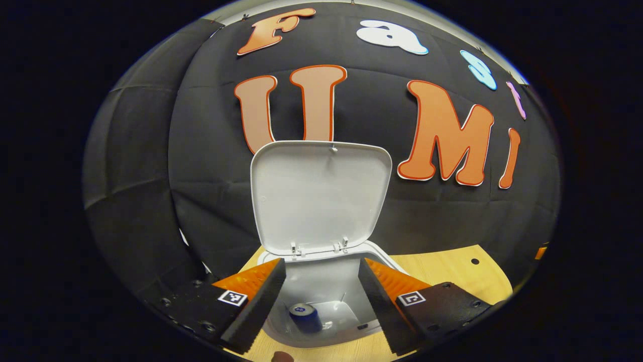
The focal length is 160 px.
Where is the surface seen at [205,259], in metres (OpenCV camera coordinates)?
(-0.613, 0.441, 0.592)

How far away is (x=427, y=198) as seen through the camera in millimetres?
431

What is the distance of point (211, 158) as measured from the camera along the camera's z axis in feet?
1.43

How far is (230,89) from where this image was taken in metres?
0.36

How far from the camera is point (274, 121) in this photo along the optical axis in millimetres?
387

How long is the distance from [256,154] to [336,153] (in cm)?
10.2

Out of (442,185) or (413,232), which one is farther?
(413,232)

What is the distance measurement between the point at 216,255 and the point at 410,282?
2.769 feet

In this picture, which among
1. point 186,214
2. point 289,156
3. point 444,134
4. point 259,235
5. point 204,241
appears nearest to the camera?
point 289,156

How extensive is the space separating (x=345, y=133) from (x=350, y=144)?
0.19 meters

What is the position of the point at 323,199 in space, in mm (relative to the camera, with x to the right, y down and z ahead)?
(1, 23, 238)

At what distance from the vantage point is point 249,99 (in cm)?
36.4

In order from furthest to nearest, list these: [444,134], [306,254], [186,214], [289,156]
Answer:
[186,214] → [444,134] → [306,254] → [289,156]

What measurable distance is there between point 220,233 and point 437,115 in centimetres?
91.5

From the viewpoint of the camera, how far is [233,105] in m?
0.38

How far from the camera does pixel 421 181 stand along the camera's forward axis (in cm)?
40.8

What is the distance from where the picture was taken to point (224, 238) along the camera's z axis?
0.58 m

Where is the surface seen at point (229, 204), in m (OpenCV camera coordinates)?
(-0.335, 0.079, 0.512)

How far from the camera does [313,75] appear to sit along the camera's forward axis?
30.0cm

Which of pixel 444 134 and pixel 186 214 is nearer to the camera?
pixel 444 134

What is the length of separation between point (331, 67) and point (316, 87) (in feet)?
0.23

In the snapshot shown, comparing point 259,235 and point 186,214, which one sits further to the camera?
point 186,214

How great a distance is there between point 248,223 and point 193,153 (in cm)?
36.4
